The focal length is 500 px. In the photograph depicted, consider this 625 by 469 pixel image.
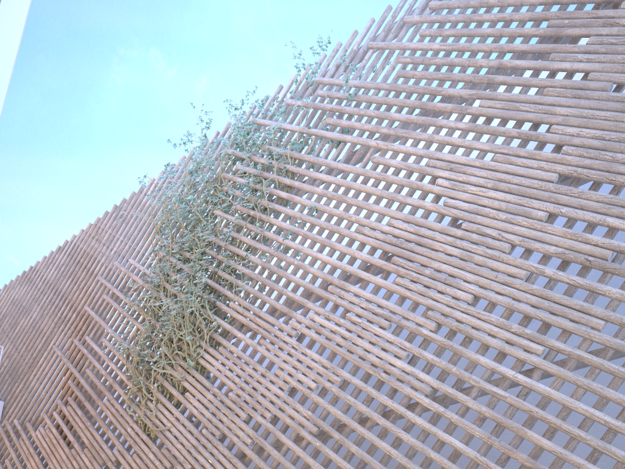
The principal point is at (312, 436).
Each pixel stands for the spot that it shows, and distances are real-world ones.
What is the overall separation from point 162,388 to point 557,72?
2.46 meters

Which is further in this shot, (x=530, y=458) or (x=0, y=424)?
(x=0, y=424)

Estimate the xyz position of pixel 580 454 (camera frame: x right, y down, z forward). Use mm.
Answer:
(1442, 97, 2699)

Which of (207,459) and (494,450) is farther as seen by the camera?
(494,450)

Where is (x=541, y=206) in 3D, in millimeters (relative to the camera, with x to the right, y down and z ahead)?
(879, -883, 1925)

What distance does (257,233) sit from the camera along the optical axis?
9.44 feet

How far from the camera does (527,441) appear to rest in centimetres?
290

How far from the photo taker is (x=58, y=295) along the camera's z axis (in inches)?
166

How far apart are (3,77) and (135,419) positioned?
2668mm

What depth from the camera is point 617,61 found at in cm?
193

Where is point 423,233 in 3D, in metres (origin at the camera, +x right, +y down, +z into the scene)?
(0.49, -0.89, 2.20)

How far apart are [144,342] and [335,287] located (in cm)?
132

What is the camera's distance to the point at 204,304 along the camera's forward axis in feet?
9.36

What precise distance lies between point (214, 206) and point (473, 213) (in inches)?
70.8

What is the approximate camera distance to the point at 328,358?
237 cm

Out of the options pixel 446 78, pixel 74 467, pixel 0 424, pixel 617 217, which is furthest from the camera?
pixel 0 424

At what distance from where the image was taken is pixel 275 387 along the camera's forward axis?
7.94 ft

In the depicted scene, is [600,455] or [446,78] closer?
[600,455]

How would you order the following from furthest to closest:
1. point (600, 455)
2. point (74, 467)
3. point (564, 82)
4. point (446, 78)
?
point (74, 467) → point (446, 78) → point (564, 82) → point (600, 455)

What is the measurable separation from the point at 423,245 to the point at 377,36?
1675 millimetres

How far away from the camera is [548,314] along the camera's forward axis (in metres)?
1.79

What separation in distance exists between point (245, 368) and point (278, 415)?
0.37 meters

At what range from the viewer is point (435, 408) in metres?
1.92
